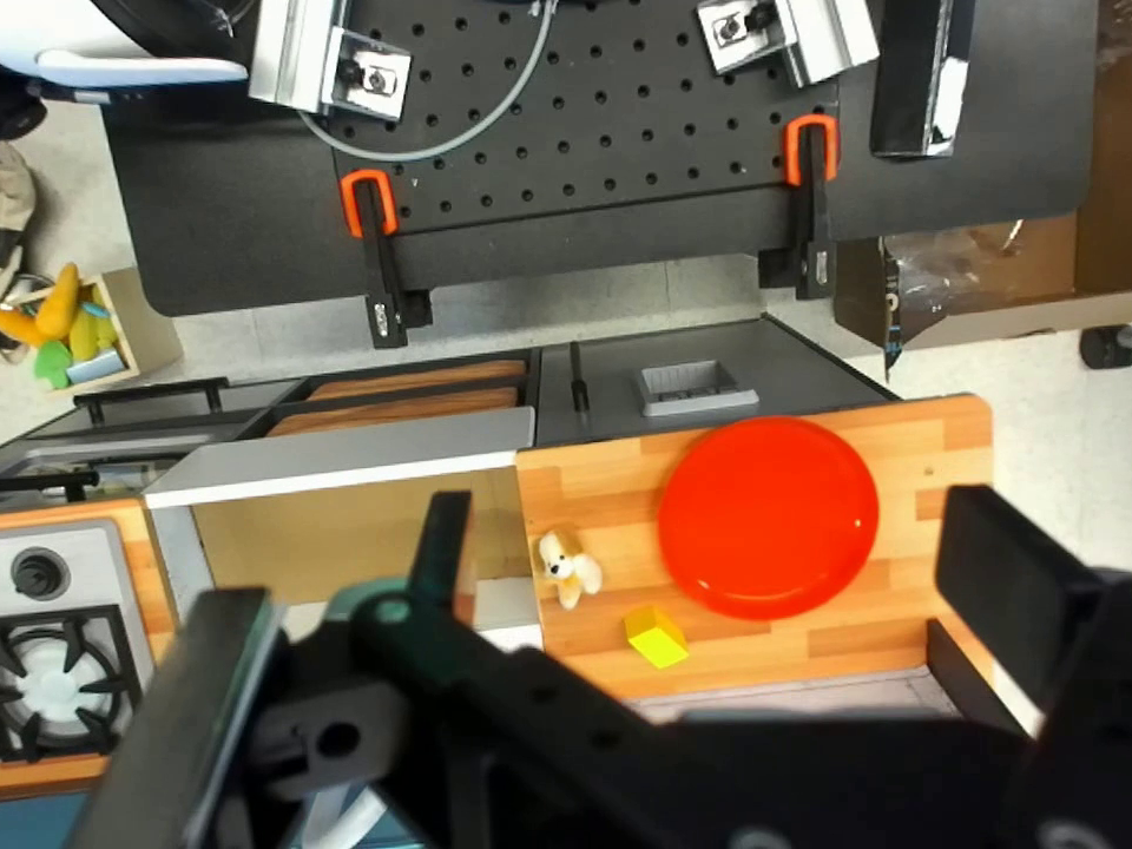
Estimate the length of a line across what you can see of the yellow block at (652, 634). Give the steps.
Physical span ≈ 5.7 cm
Endpoints: (632, 610), (677, 663)
Span in the image = √((677 - 632)² + (663 - 610)²) = 70 px
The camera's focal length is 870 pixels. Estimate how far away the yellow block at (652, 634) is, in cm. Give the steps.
Distance = focal length × physical span / span in the image = 870 × 5.7 / 70 = 70.8 cm
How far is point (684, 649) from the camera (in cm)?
71.9
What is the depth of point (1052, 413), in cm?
133.5
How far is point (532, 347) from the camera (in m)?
1.26
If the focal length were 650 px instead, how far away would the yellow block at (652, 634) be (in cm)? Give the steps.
Distance = focal length × physical span / span in the image = 650 × 5.7 / 70 = 52.9 cm
